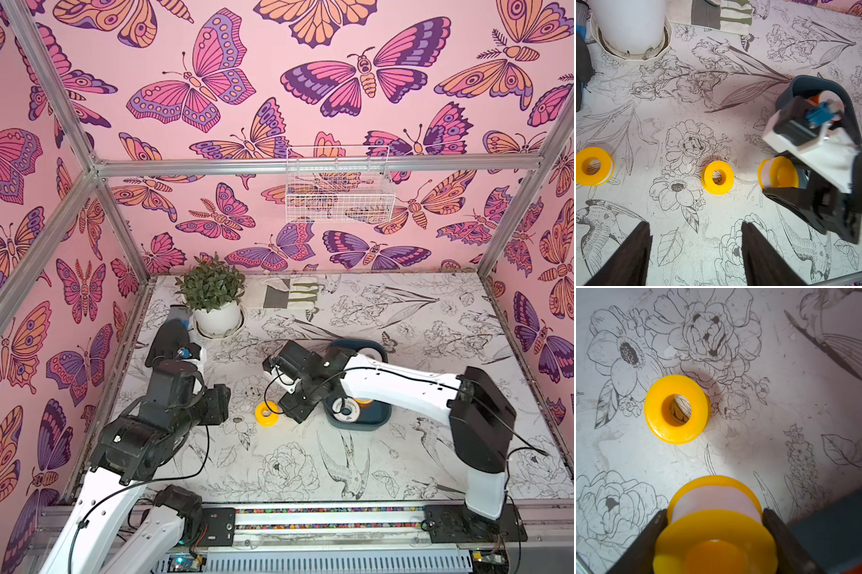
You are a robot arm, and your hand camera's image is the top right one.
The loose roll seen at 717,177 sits 0.229 m from the gripper's fingertips.
